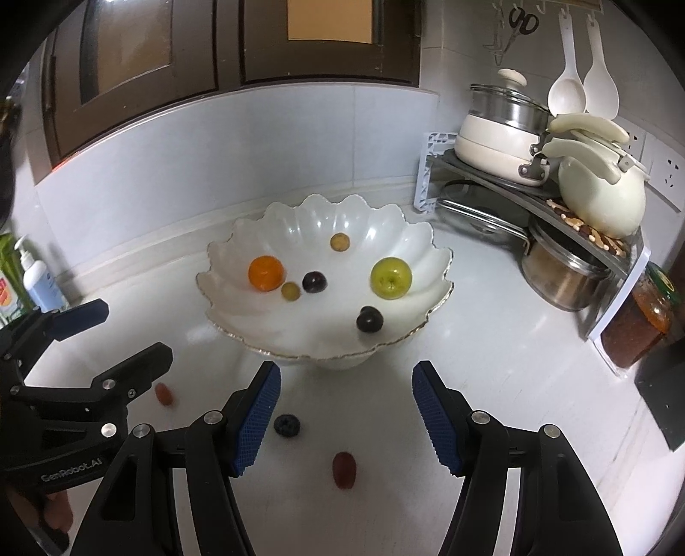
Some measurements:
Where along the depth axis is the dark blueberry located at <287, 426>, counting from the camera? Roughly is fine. The dark blueberry located at <287, 426> sits about 20 centimetres away.
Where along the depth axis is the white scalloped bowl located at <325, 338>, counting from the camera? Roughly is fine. The white scalloped bowl located at <325, 338> sits about 27 centimetres away.
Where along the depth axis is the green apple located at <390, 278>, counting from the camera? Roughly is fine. The green apple located at <390, 278> sits about 29 centimetres away.
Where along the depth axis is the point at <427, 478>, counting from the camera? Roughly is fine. The point at <427, 478> sits about 17 centimetres away.
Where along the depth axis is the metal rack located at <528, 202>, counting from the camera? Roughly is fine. The metal rack located at <528, 202> sits about 28 centimetres away.
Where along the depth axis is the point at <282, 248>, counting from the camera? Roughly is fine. The point at <282, 248> sits about 36 centimetres away.
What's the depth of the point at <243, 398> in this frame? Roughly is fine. Maybe 9 centimetres.
